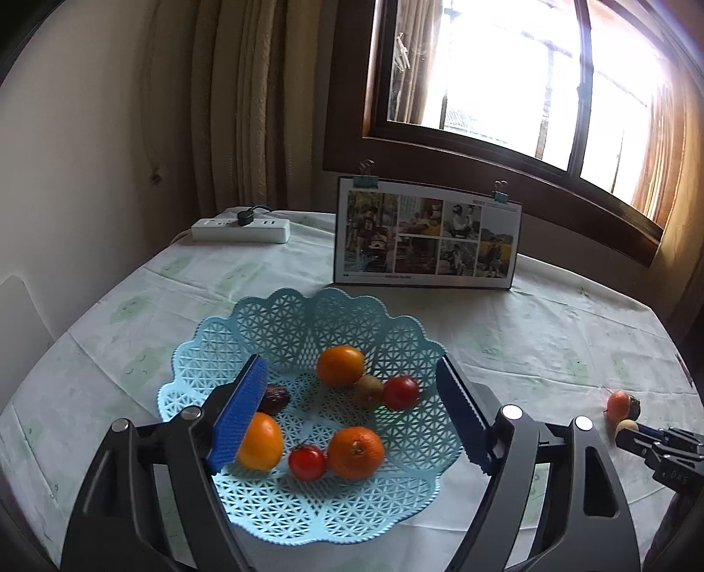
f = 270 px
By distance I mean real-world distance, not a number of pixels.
spatial distance the point at column 408, row 430 to the point at column 340, row 118 ... 78.9 cm
the point at column 525, row 91 → the point at column 267, row 416 length ... 112.3 cm
the point at column 562, row 317 distance to camera ... 34.3 cm
depth to the point at column 267, row 416 ... 16.8 cm
the point at column 340, row 118 camera distance ... 68.2 cm
front-most of the point at column 525, row 91, the point at column 209, row 360 ... the point at column 209, row 360
